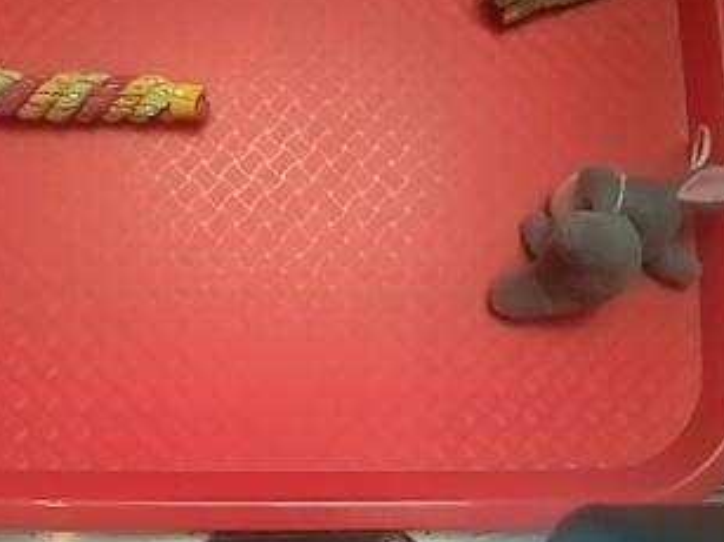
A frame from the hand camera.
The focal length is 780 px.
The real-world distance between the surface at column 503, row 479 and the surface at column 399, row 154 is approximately 12.6 centimetres.
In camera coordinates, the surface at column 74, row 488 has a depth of 26.0 centimetres.
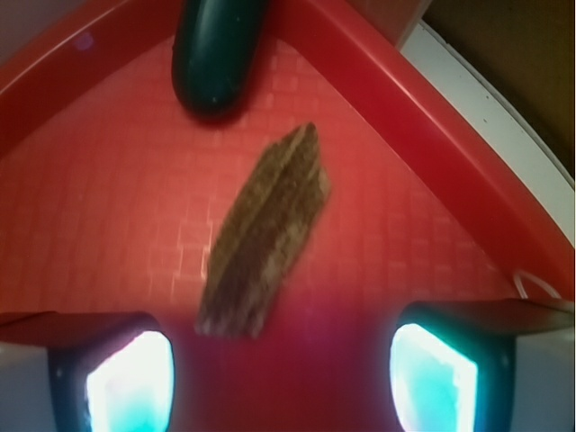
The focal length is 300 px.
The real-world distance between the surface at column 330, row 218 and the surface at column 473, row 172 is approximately 4.6 centimetres.
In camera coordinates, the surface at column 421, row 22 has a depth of 12.1 centimetres.
